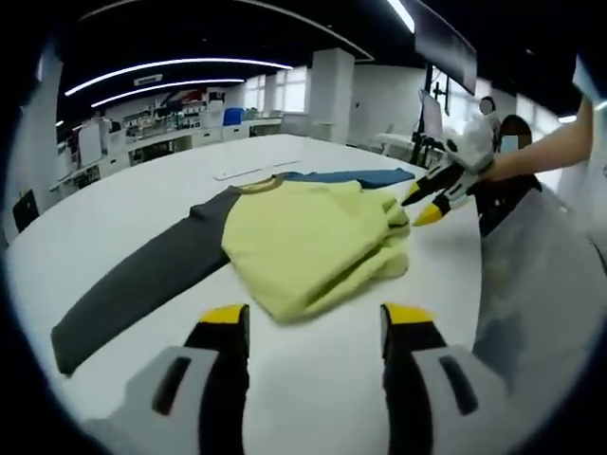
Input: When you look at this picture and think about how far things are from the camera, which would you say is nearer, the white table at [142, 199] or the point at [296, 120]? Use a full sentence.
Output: Weighing the white table at [142, 199] against the point at [296, 120] for camera distance, the nearer is the white table at [142, 199].
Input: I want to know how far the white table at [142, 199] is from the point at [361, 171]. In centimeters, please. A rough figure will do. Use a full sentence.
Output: As the crow flies, the white table at [142, 199] to the point at [361, 171] is 62 cm.
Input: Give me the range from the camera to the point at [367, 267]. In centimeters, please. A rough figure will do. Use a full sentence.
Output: The z-distance from the camera to the point at [367, 267] is 22 cm.
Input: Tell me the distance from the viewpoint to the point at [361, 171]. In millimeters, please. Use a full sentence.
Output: The camera is separated from the point at [361, 171] by 593 mm.
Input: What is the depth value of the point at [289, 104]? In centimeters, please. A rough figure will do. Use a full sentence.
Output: From the viewpoint of this photo, the point at [289, 104] is 524 cm away.
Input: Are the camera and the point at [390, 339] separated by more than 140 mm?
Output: nope
